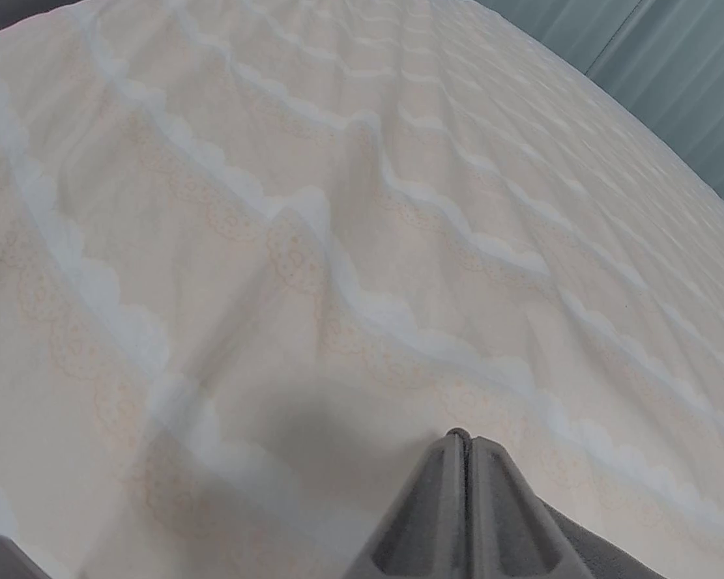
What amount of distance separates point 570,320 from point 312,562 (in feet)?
0.54

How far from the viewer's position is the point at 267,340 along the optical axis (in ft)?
0.40

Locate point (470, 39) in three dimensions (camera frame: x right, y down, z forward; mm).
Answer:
(158, -424, 462)

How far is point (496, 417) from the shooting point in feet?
0.41

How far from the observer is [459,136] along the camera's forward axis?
0.799 feet

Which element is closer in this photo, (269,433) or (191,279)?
(269,433)

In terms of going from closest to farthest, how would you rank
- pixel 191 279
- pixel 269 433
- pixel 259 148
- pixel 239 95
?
pixel 269 433 < pixel 191 279 < pixel 259 148 < pixel 239 95

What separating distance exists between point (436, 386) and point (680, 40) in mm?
1445

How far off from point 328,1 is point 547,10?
1108mm

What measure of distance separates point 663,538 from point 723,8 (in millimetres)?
1508

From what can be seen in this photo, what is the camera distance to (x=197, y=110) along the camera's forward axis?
0.18 meters

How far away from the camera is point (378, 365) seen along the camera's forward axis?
12.7 centimetres

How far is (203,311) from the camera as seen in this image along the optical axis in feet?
0.41

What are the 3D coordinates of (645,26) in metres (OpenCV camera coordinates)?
(0.907, -0.934, 0.682)

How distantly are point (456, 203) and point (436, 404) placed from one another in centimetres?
12.2

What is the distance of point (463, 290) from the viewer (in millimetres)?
157

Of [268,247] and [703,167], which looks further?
[703,167]

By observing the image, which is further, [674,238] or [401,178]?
[674,238]

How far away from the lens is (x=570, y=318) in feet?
0.54

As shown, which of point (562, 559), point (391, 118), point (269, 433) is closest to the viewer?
point (562, 559)

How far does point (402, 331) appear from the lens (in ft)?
0.45

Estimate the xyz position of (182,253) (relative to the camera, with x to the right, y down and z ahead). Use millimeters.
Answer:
(-73, -14, 135)

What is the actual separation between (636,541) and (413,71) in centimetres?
38.9
